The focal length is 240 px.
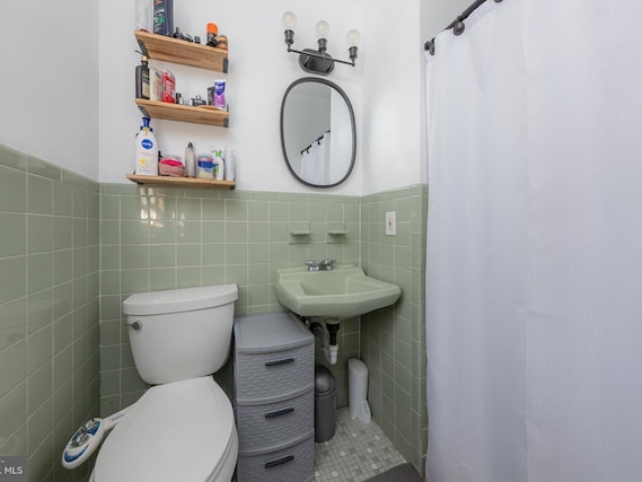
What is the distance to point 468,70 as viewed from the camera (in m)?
0.90

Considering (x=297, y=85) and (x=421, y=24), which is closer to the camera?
(x=421, y=24)

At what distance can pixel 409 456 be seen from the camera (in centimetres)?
117

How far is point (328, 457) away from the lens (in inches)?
46.8

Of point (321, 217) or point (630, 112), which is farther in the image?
point (321, 217)

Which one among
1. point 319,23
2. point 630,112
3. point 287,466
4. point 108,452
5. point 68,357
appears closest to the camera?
point 630,112

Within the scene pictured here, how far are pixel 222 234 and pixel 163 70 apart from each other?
0.82 meters

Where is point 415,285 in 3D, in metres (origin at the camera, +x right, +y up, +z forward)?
(0.43, -0.20, 1.12)

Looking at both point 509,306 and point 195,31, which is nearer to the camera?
point 509,306

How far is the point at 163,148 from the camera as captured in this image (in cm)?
116

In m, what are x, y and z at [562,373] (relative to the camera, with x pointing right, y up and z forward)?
(0.63, -0.34, 0.66)

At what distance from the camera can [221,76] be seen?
4.12 ft

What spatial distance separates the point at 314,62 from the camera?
138 cm

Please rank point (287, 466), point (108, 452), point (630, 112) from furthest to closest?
1. point (287, 466)
2. point (108, 452)
3. point (630, 112)

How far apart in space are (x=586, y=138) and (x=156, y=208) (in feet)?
5.08

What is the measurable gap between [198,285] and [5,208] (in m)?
0.73

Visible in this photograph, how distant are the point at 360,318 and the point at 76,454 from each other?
132 cm

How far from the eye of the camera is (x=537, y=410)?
701mm

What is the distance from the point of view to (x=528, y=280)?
2.37 ft

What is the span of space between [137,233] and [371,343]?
54.6 inches

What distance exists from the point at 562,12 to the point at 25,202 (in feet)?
5.07

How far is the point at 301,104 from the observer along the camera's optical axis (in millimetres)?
1430

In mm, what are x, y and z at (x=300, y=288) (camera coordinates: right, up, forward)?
(-113, -248, 1249)
